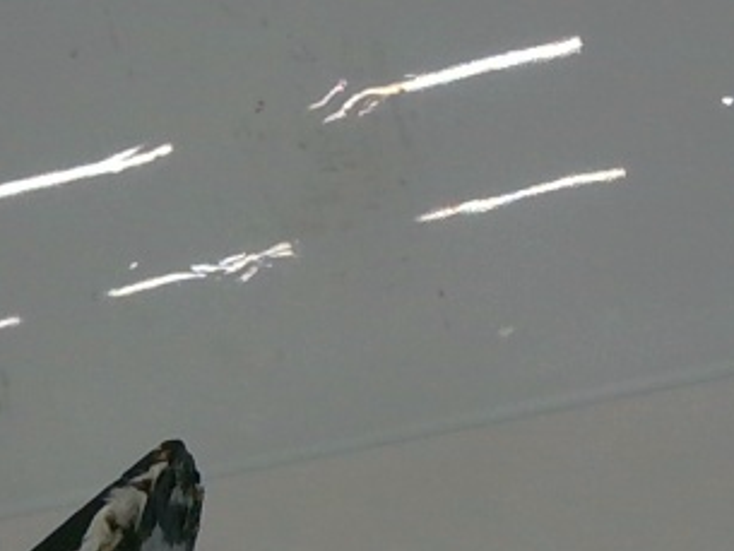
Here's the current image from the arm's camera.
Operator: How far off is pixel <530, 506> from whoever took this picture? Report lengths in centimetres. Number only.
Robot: 43.6
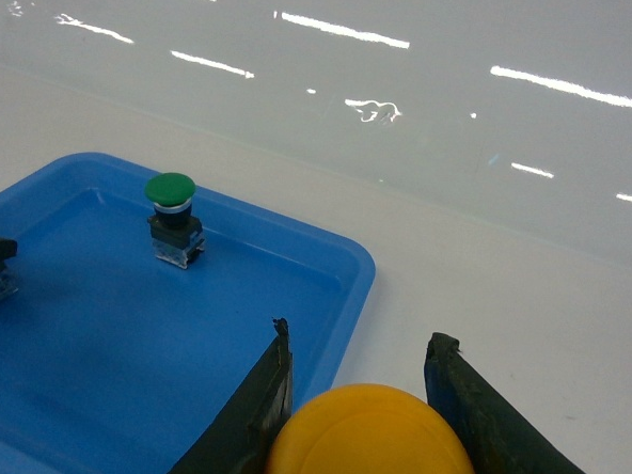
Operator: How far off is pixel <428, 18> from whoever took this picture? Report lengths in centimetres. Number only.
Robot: 45.4
